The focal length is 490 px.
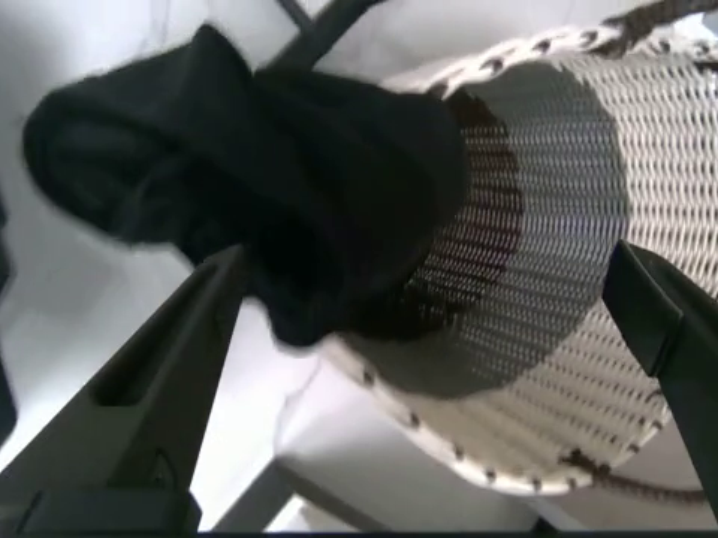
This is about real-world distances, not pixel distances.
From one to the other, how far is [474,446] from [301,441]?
0.503 metres

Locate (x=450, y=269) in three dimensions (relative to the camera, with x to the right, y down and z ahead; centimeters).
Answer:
(13.8, 0.1, 71.3)

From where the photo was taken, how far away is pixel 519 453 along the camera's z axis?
36.1cm

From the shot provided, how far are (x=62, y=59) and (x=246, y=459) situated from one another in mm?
565

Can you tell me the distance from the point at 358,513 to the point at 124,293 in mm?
559

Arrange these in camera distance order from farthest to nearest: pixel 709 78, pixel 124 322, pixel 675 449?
pixel 675 449, pixel 124 322, pixel 709 78

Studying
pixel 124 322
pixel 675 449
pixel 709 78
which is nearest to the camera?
pixel 709 78

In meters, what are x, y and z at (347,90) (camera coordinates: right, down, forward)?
(-0.004, -0.074, 0.200)

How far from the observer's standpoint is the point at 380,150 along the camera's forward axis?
0.615ft

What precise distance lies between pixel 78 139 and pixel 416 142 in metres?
0.153

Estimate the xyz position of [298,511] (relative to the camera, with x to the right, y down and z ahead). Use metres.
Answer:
(-0.082, 0.334, 0.668)

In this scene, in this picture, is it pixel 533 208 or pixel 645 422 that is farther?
pixel 533 208

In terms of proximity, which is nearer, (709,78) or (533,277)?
(709,78)

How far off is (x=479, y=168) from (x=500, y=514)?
83.3 centimetres

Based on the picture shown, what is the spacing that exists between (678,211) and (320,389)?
54.9 cm

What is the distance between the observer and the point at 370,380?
10.15 inches

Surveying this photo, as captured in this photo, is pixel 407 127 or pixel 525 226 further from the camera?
pixel 525 226

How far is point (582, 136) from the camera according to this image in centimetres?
52.8

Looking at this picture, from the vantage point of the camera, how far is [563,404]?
44.0 cm

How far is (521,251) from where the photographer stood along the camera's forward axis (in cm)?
67.6

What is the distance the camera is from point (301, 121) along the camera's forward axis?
0.611ft

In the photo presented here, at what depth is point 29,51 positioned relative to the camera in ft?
1.634

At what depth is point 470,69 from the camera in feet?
0.777
